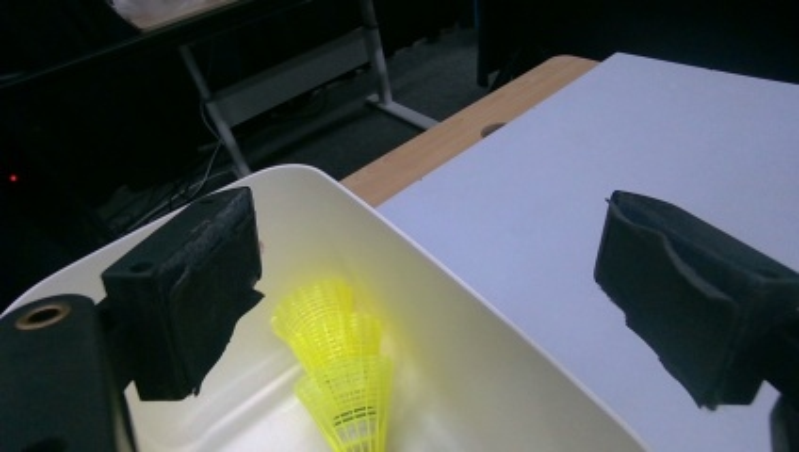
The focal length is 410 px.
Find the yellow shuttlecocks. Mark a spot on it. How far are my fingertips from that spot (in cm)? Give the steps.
Where the fingertips would meet: pixel (436, 233), depth ≈ 11.2 cm
Yellow shuttlecocks: pixel (343, 375), depth ≈ 25.7 cm
Forward = object depth - fingertip depth = 25.7 - 11.2 = 14.5 cm
Right of the fingertips ≈ -4.5 cm
Down from the fingertips ≈ 9.2 cm
Distance = sqrt(forward^2 + right^2 + down^2) = sqrt(14.5^2 + (-4.5)^2 + 9.2^2) = 17.8 cm
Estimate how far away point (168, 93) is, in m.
1.467
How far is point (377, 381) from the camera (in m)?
0.255
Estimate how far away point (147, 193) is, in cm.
183.8
